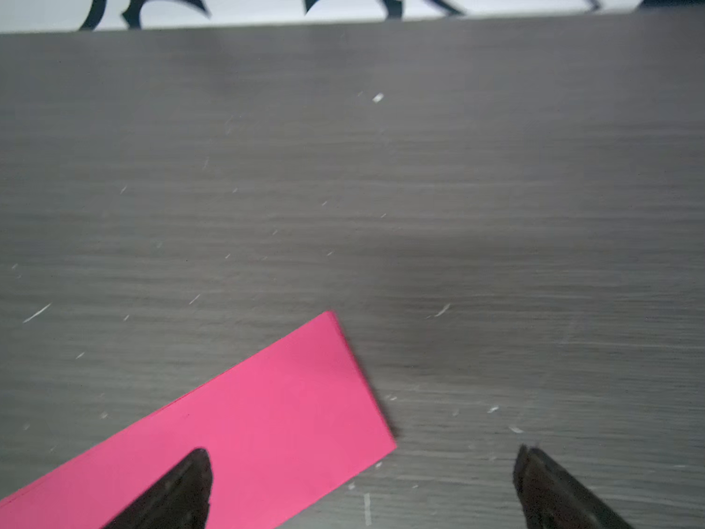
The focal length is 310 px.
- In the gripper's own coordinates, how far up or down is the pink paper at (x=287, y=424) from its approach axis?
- 0.096 m down
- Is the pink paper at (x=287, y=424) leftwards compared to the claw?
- Yes
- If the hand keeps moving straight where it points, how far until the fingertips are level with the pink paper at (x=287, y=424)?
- About 0.096 m
